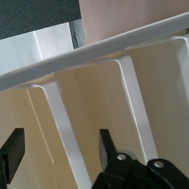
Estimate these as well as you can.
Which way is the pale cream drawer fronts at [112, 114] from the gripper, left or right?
right
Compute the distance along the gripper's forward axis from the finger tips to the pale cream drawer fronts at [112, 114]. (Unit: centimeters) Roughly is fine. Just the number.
7
